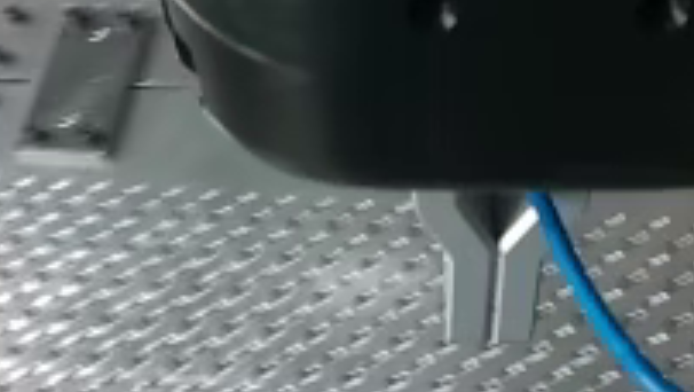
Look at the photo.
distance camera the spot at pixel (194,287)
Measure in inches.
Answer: 19.7 in
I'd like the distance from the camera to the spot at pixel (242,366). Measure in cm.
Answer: 47.1 cm
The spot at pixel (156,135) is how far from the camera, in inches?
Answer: 21.8 in
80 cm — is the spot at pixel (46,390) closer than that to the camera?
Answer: yes
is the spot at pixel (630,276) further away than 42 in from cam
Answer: no
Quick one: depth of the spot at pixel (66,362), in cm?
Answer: 48.8 cm
